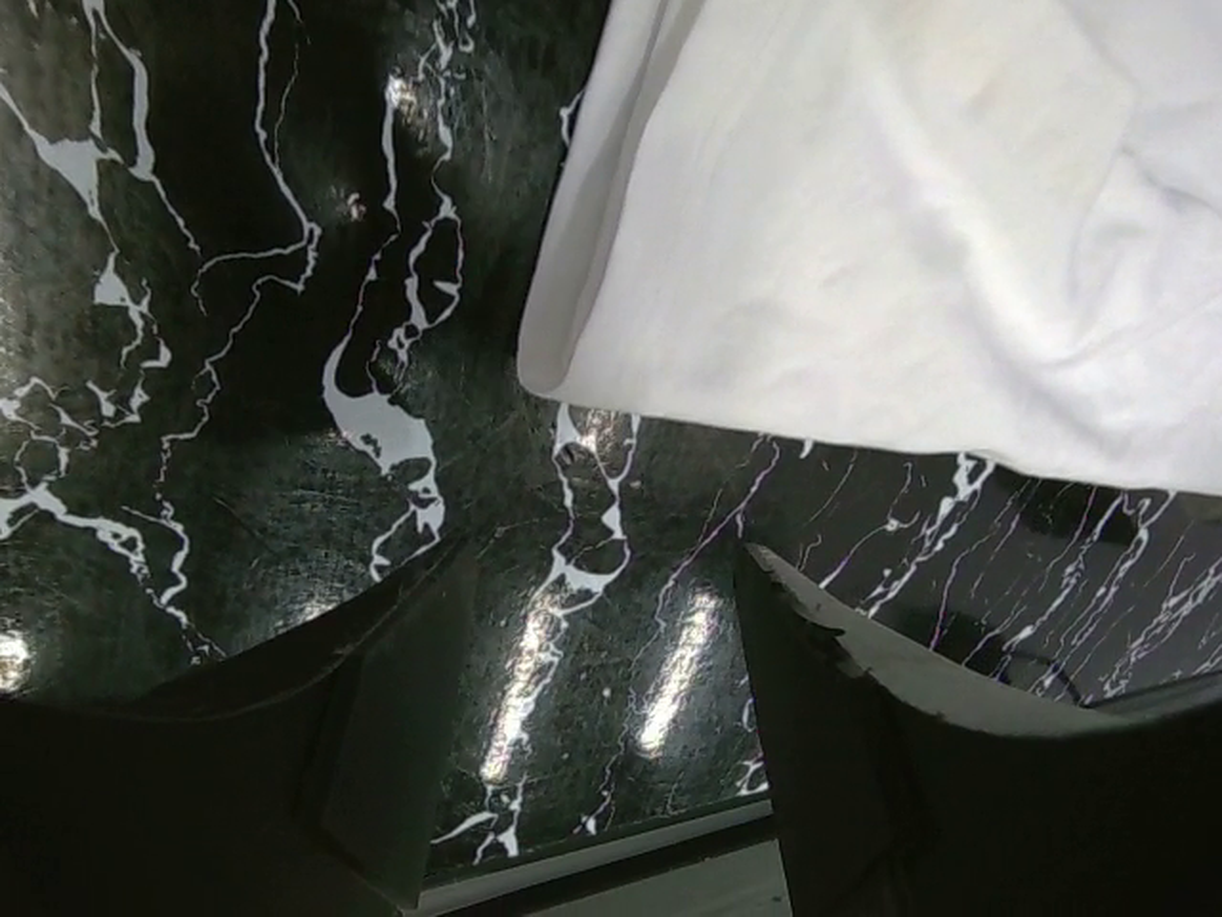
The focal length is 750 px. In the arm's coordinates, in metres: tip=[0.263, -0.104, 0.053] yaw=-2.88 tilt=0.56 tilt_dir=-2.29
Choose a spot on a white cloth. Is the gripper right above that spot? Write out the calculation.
White cloth: pixel (888, 224)
Spot straight below the gripper: (522, 455)
Offset right in the image: about 0.098 m
Offset up in the image: about 0.048 m
Image right, in the arm's axes = (cos(yaw), sin(yaw)) = (cos(-2.88), sin(-2.88)) = (-0.966, -0.259)
Image up, in the arm's axes = (-sin(yaw), cos(yaw)) = (0.259, -0.966)
Move = offset right * image right + offset up * image up = 0.098 * (-0.966, -0.259) + 0.048 * (0.259, -0.966) = (-0.082, -0.072) m
Goal = tip + move = (0.263, -0.104) + (-0.082, -0.072) = (0.181, -0.176) m
Distance to move = sqrt((-0.082)^2 + (-0.072)^2) = 0.109 m
Lined up (within 0.02 m)? 0.109 >= 0.02, so no
